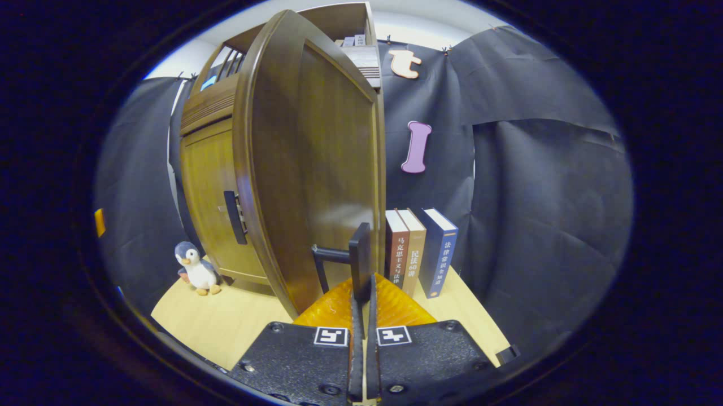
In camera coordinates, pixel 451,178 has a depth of 94.2 cm.
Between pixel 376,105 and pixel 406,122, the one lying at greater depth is pixel 406,122.
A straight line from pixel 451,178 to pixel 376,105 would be 81.7 cm long.
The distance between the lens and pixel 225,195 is 30.3 cm.
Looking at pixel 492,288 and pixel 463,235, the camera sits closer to pixel 492,288.
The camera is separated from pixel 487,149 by 71.5 cm.
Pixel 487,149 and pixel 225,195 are 106.8 cm apart.
